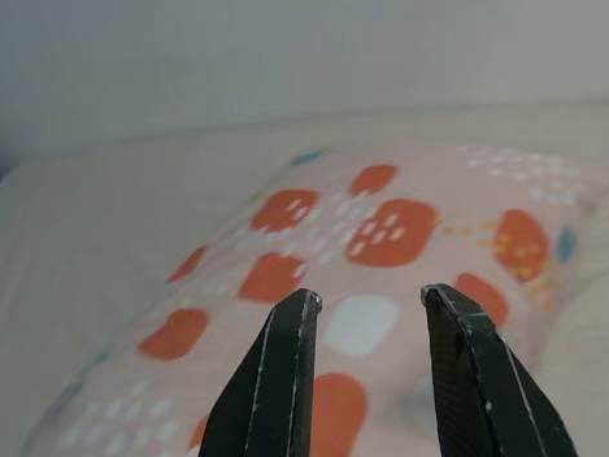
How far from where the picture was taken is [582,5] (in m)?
0.861

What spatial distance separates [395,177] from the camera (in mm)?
533

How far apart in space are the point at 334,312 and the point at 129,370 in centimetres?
17.5

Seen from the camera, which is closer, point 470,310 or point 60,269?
point 470,310

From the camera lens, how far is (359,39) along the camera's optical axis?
886 mm

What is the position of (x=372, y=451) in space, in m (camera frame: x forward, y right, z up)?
(0.345, 0.045, -0.147)

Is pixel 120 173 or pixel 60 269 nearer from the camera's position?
pixel 60 269

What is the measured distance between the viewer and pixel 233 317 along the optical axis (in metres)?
0.446

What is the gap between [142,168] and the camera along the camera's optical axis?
0.920 meters

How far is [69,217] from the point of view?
2.803 feet

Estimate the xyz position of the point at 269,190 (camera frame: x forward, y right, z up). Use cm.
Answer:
(59.0, -3.8, 4.2)

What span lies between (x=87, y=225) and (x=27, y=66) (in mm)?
290

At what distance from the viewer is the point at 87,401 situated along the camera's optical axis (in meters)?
0.430

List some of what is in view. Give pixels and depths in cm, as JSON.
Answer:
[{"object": "beige sheet-covered bed", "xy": [59, 223], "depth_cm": 84.8}, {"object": "white wall", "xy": [307, 30], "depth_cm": 87.6}]

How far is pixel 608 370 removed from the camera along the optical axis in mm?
502

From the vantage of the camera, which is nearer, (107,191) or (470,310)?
(470,310)

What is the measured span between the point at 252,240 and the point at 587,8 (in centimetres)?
72.6

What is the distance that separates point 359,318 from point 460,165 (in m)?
0.217
